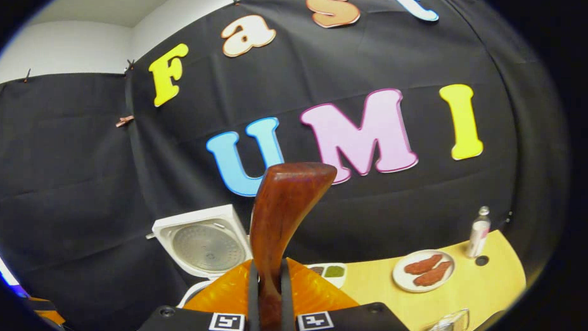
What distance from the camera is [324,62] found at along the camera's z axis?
0.653 m

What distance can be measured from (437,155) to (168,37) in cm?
146.2

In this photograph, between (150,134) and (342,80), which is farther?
(150,134)

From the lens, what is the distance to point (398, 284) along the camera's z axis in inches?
17.03

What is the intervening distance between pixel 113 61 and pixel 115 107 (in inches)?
17.73

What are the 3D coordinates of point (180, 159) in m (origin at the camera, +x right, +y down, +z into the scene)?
(-0.531, -0.034, 0.856)

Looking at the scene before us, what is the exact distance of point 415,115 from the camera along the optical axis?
1.936ft

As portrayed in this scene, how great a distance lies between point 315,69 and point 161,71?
0.811m

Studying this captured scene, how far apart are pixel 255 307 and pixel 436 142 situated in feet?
2.440

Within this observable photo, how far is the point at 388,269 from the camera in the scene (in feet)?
1.749

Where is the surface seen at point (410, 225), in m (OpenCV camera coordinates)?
(0.450, 0.249, 0.645)

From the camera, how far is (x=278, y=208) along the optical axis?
0.300 ft

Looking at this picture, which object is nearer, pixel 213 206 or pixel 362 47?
pixel 362 47

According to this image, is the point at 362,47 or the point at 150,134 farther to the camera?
the point at 150,134

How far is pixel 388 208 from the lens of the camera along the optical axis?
2.188ft

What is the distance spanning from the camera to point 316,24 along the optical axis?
63.2cm

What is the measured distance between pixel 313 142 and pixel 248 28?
25.87 inches

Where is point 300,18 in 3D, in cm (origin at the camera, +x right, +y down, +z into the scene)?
(5.5, -69.9, 64.3)

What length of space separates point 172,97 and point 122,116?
45.7 cm

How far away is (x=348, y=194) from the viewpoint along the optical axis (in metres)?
0.705

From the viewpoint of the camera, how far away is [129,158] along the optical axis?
0.900 meters
